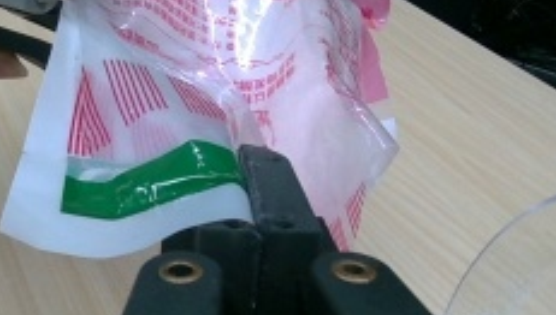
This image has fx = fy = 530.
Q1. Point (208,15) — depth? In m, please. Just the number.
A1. 0.155

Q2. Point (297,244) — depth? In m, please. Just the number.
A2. 0.083

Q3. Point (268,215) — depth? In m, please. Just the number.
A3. 0.086

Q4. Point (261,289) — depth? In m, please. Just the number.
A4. 0.083

